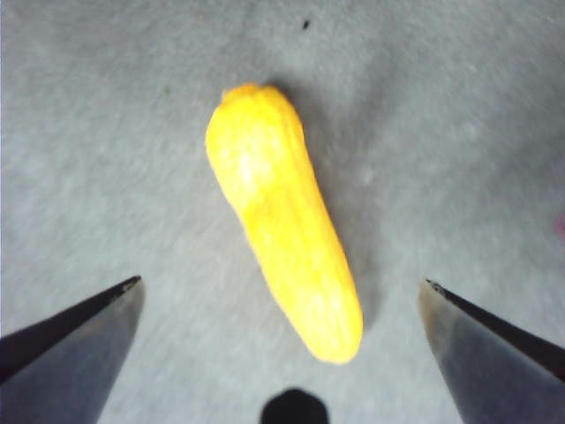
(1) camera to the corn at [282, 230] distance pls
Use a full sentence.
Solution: The depth of the corn at [282, 230] is 6.8 inches.
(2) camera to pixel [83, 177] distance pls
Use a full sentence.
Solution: From where the picture was taken, pixel [83, 177] is about 8.4 inches away.
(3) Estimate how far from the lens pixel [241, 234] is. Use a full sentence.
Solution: The z-distance from the camera to pixel [241, 234] is 8.4 inches.
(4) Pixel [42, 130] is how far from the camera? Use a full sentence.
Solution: The depth at pixel [42, 130] is 8.3 inches.
